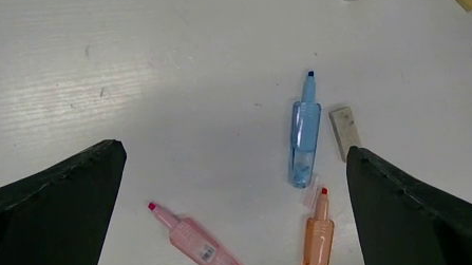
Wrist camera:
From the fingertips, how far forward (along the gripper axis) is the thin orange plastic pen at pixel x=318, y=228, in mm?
84 mm
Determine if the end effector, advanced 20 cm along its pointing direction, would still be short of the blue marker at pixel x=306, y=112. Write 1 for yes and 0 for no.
0
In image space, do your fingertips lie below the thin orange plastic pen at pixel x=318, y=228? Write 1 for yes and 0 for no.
0
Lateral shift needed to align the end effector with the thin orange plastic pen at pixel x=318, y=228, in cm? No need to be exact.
7 cm right
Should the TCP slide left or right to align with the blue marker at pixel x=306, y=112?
Right
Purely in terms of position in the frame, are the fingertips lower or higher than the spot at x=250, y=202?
Higher
